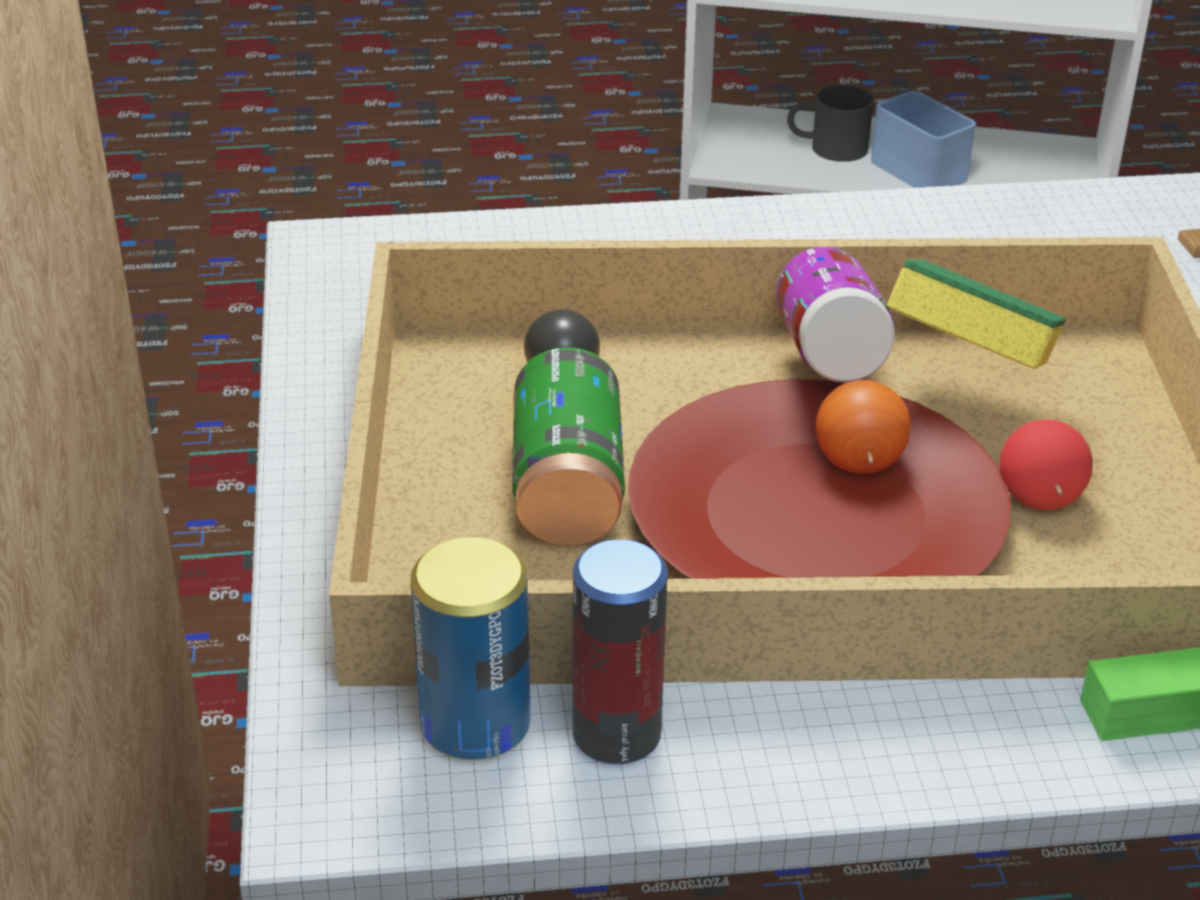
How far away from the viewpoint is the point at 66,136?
1.39m

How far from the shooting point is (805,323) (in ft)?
4.27

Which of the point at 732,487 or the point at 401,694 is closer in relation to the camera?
the point at 401,694

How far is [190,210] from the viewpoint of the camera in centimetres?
297.8

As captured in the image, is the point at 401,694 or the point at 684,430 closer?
the point at 401,694

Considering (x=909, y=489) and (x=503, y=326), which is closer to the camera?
(x=909, y=489)

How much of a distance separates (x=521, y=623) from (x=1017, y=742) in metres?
0.31

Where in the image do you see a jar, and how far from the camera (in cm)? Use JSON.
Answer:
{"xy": [835, 314], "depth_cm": 129.8}

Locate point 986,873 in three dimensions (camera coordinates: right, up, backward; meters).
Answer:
(0.394, -0.432, -1.938)

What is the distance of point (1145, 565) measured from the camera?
49.48 inches

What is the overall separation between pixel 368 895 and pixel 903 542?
1.420 feet

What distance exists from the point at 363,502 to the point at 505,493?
0.13 m

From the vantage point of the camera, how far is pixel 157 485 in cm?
175.5

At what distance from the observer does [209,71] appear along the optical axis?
11.027ft

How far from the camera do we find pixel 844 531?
1.28m

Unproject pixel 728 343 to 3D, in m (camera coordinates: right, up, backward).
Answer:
(0.099, 0.082, -1.460)

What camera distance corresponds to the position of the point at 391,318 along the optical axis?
1.44 meters

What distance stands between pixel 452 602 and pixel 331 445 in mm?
343
